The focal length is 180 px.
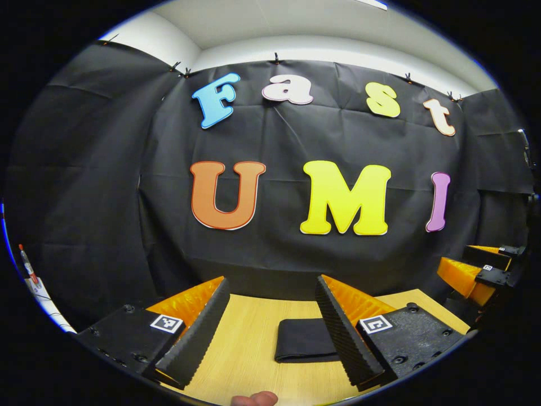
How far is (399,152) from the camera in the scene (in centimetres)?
56.4

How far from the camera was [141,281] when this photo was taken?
605mm

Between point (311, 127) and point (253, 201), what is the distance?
38.7cm

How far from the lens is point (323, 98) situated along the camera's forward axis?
2.019 feet

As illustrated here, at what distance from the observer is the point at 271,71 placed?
649mm

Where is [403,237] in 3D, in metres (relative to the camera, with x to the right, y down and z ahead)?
(0.521, 0.150, 0.558)

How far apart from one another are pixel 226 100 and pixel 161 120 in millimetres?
336

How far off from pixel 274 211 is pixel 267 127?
1.208ft

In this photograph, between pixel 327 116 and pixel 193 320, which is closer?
pixel 193 320

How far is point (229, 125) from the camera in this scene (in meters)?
0.666

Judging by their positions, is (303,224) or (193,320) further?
(303,224)

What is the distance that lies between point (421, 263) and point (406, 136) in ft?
2.096

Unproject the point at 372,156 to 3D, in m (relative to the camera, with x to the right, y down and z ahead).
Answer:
(0.386, -0.204, 0.587)

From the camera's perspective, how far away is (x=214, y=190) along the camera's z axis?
0.663m

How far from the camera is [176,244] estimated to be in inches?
26.16

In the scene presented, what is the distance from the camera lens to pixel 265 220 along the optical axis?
0.636m
